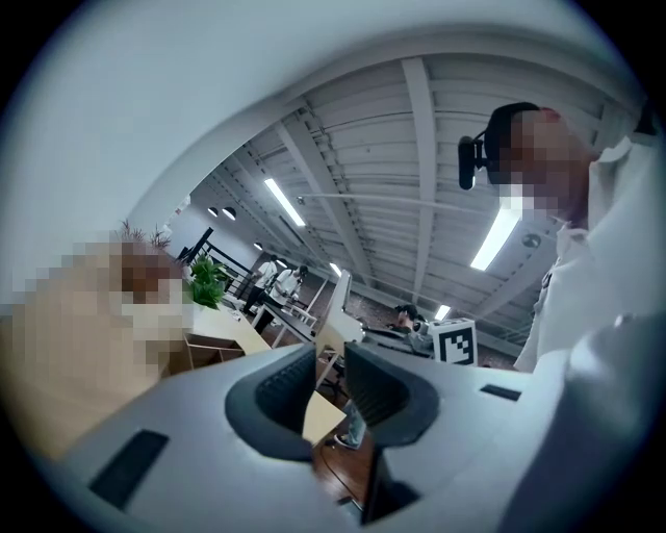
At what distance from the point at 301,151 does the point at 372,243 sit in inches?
86.40

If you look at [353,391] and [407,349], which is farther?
[407,349]

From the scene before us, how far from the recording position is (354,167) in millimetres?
1919

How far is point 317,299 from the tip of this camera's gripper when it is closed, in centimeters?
438.8

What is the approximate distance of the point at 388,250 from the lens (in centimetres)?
313.0

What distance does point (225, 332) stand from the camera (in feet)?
2.12

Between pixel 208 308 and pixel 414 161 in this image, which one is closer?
pixel 208 308

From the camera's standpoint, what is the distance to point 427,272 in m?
3.02

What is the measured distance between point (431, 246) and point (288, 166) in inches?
112.13

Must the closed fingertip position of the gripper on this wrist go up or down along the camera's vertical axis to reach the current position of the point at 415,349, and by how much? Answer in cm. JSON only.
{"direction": "down", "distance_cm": 5.9}

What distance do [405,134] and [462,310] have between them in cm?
397.3

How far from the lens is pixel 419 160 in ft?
3.91

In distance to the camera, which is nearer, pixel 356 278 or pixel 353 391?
pixel 353 391

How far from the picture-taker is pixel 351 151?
1732mm

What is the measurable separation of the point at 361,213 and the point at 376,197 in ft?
3.12

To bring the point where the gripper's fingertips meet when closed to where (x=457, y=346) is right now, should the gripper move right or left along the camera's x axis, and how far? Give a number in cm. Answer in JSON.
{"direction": "right", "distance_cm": 15.6}

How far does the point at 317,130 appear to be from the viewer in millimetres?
1646

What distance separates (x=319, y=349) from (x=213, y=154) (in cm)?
155.9

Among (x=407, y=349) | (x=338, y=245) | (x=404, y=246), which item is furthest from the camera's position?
(x=338, y=245)

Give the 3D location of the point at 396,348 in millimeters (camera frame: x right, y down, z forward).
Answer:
(90, 113, 195)

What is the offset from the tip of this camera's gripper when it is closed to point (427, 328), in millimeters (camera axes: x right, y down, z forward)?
(142, 43, 107)

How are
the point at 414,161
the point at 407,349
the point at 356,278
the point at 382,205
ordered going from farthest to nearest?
the point at 356,278, the point at 382,205, the point at 414,161, the point at 407,349

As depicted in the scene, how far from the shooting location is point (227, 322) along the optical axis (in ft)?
2.51

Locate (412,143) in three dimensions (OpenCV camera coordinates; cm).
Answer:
(83.8, -129.1, 127.7)

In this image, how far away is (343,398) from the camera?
2.09 m

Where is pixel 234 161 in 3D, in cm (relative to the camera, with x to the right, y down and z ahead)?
(-226.3, -245.9, 292.0)

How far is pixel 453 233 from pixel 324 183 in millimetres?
2042
